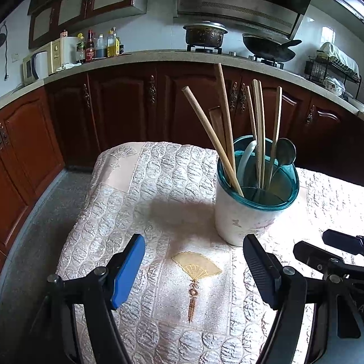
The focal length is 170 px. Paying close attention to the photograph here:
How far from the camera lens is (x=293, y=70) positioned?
957mm

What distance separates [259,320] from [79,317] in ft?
0.836

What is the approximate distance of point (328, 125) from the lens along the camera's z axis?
2.281 ft

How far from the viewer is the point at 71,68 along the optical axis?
0.669 metres

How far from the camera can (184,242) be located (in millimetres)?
261

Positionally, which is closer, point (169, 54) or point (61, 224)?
point (169, 54)

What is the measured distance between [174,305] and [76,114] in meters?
1.117

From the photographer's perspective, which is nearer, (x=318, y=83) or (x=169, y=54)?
(x=169, y=54)

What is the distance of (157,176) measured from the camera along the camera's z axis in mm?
342

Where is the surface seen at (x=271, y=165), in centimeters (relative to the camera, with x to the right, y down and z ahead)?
(13.5, -2.7, 23.3)

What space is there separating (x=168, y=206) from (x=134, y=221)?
0.066m

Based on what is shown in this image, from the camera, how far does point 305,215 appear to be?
30.2cm

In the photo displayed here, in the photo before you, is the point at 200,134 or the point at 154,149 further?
the point at 200,134

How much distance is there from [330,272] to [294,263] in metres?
0.182

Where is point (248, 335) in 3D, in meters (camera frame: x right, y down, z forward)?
(0.084, 0.201, 0.146)

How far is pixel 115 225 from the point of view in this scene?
0.277 m

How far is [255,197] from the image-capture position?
225 millimetres

